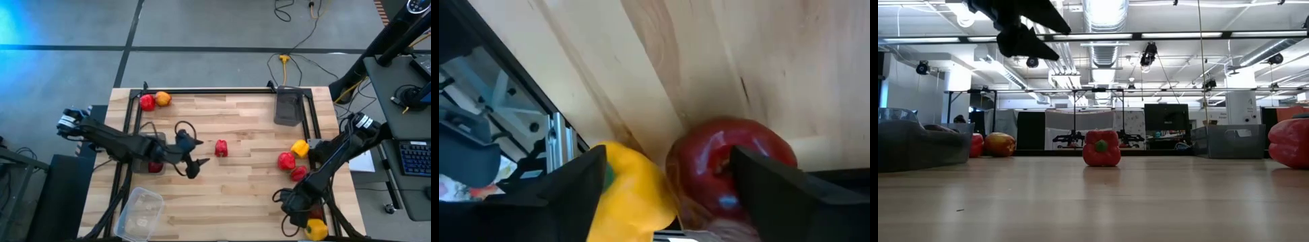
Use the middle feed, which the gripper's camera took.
**Question:** So how far away from us is the yellow pepper at (x=631, y=191) in this picture, in metres? Reply in plain English.
**Answer:** About 0.122m from the camera.

**Question:** What's the camera's distance to the spot at (x=735, y=129), in metres? Reply in plain English.
**Answer:** It's about 0.109m away.

**Question:** What's the z-distance of the dark red round fruit at (x=724, y=167) from the camera, in metres? Reply in plain English.
**Answer:** I'd estimate 0.106m.

**Question:** Check: the spot at (x=705, y=149) nearer than 0.25m to camera?
**Answer:** Yes

**Question:** What distance separates the spot at (x=736, y=37) from the camera, in metres? Reply in plain English.
**Answer:** Looks like 0.115m.

